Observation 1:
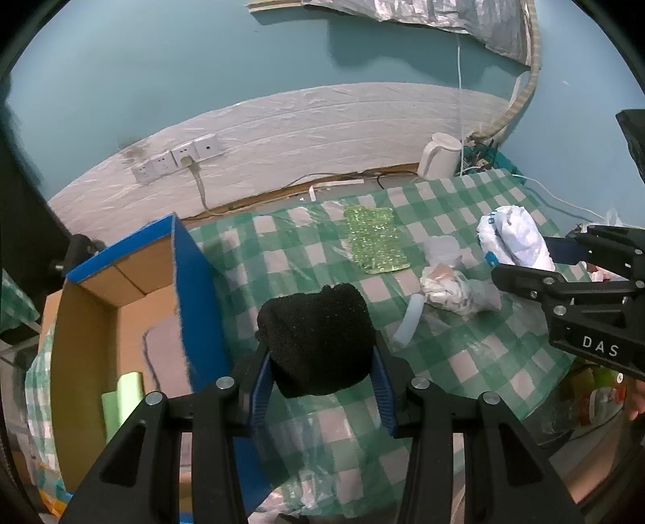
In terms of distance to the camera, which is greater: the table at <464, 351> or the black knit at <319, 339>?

The table.

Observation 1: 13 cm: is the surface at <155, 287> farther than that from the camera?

Yes.

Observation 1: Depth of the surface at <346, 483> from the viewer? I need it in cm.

About 17.2 cm.

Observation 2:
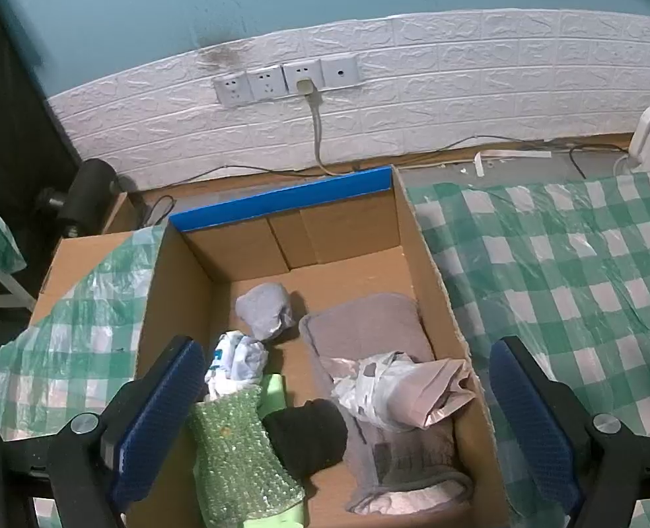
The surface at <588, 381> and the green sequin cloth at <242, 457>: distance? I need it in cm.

About 30.3 cm.

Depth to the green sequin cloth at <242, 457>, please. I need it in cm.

About 28.9 cm.

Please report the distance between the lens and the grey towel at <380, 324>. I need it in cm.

About 35.4 cm.

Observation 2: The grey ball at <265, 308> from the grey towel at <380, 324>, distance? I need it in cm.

About 10.5 cm.

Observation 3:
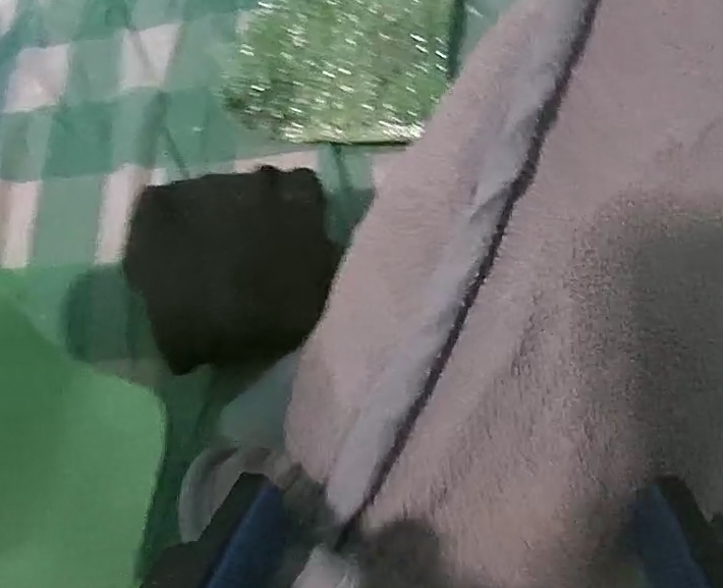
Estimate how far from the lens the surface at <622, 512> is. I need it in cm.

About 10.2 cm.

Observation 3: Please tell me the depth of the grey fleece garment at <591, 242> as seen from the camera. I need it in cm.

About 10.4 cm.

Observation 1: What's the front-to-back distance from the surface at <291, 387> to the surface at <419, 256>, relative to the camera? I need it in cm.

About 23.7 cm.

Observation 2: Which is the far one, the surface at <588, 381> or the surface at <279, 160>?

The surface at <279, 160>.

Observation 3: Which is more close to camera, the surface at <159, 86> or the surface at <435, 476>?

The surface at <435, 476>.

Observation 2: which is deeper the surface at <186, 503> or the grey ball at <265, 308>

The grey ball at <265, 308>.

